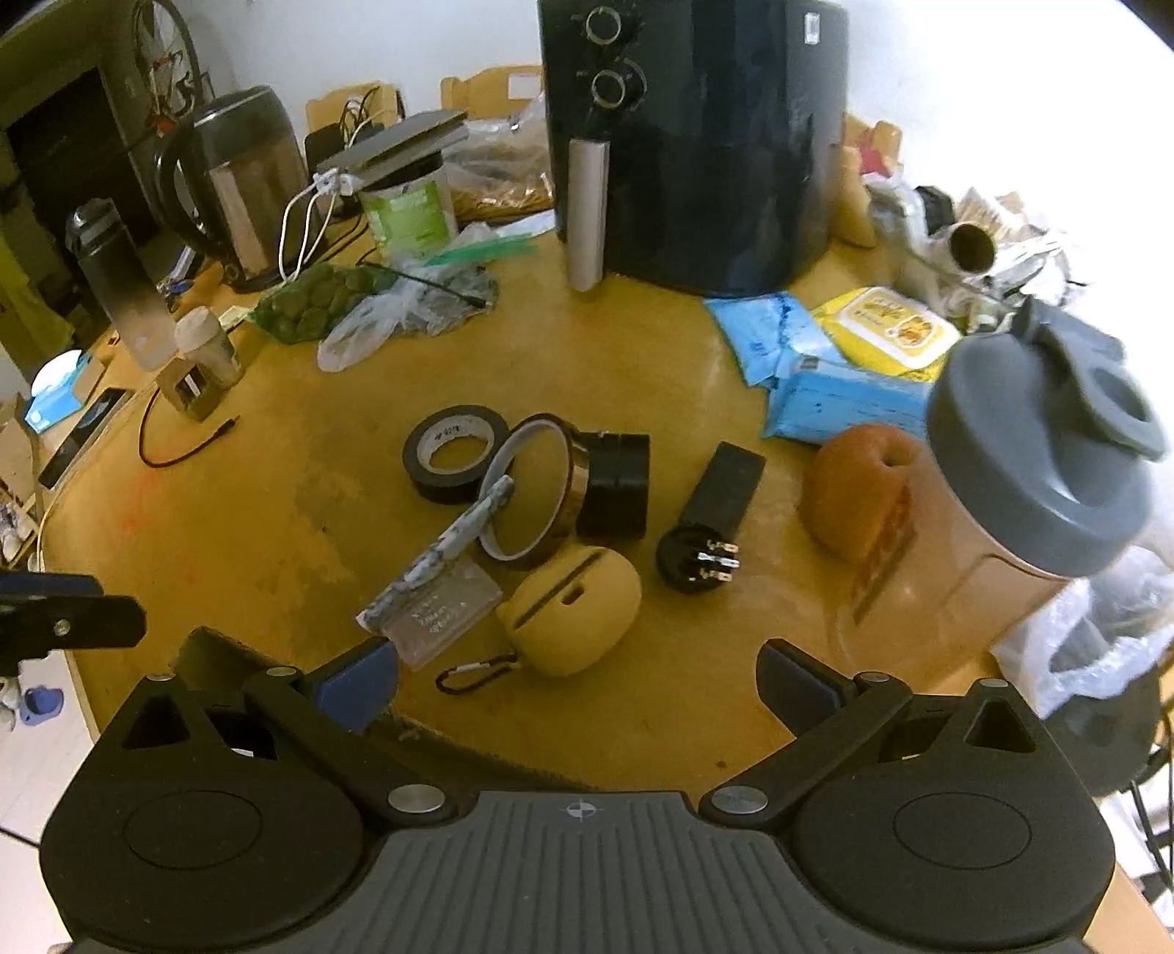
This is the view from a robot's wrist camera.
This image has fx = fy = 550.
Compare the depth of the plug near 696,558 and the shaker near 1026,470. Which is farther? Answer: plug
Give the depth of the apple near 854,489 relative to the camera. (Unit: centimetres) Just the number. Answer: 25.9
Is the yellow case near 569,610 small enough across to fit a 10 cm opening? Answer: Yes
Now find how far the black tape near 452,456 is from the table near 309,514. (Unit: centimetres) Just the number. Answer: 11.0
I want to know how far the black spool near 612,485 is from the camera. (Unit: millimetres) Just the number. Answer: 273
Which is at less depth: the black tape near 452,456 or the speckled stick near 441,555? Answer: speckled stick
